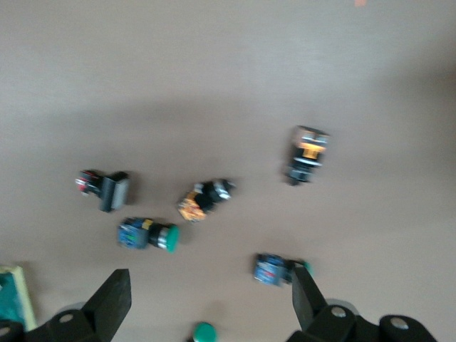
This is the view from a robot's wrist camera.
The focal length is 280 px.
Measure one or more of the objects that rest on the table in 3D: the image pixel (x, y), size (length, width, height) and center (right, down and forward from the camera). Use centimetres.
- small toy truck: [309, 144], [7.5, 3.5, 3.5], [9.7, -1.8, 35.2] cm
- small toy truck: [194, 206], [7.8, 4.0, 2.6], [-3.0, 3.3, 37.5] cm
- teal round cap: [172, 236], [3.8, 1.4, 3.1], [-7.7, 9.4, 39.2] cm

